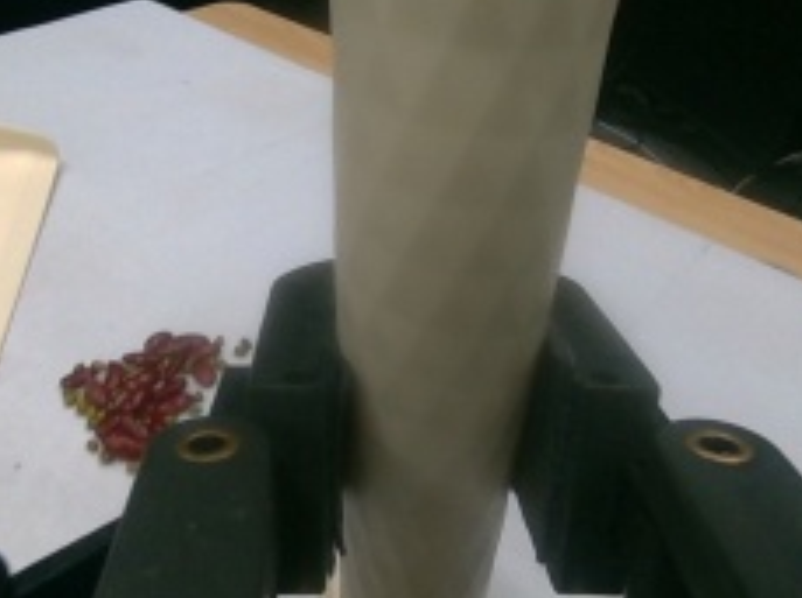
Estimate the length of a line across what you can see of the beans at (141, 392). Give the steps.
Physical size ≈ 6.3 cm
Opposite edges: (90, 425), (221, 344)
Size in the image = √((221 - 90)² + (425 - 344)²) = 154 px
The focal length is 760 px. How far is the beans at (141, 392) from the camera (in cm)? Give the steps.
Depth = focal length × physical size / size in the image = 760 × 6.3 / 154 = 31.1 cm
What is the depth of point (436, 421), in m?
0.085
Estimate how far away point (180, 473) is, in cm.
6.7
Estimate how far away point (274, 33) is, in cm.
65.9
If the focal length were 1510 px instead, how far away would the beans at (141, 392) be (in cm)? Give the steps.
Depth = focal length × physical size / size in the image = 1510 × 6.3 / 154 = 61.8 cm
